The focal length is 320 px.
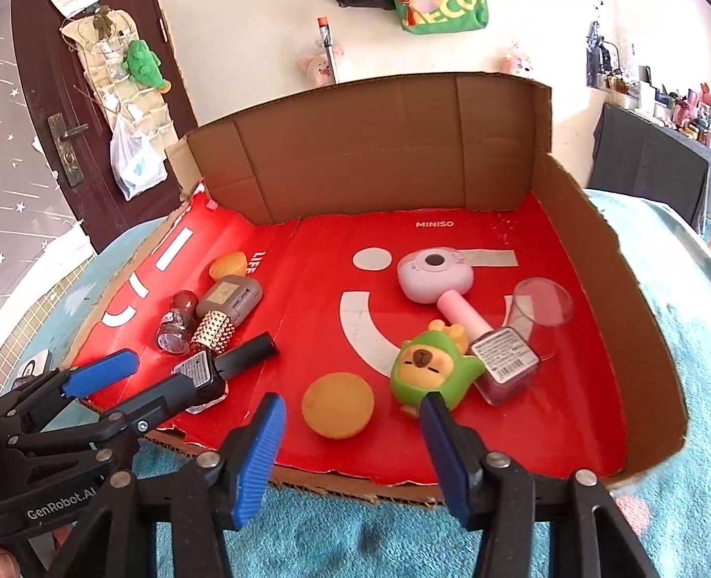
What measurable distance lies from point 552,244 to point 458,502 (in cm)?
21.9

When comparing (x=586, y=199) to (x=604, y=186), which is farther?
(x=604, y=186)

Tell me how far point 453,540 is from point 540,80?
144.8 cm

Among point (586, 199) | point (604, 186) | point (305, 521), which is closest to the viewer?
point (305, 521)

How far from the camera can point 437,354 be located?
0.142 metres

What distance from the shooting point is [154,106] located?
35.41 inches

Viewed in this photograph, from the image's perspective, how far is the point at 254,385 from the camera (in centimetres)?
18.8

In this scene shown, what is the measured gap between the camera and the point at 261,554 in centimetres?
11.2

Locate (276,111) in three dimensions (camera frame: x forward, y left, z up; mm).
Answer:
(260, 73, 170)

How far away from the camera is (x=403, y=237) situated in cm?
28.2

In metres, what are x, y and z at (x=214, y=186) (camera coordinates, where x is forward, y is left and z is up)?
(0.326, 0.162, 0.121)

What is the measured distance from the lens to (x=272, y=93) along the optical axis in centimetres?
113.0

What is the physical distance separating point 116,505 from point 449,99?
12.23 inches

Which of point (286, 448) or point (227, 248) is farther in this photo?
point (227, 248)

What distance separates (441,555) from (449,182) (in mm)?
289

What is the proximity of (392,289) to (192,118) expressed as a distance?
58.16 inches

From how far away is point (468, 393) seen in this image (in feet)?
0.528

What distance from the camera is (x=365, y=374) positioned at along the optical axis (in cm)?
18.2

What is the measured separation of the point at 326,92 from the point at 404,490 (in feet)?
0.957

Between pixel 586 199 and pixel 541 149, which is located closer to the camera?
pixel 586 199

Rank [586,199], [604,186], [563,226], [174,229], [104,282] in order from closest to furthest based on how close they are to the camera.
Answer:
[586,199] < [563,226] < [174,229] < [104,282] < [604,186]

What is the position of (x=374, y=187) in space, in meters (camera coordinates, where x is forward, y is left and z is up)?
(0.301, -0.019, 0.100)

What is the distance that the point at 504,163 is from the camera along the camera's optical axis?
0.253 metres
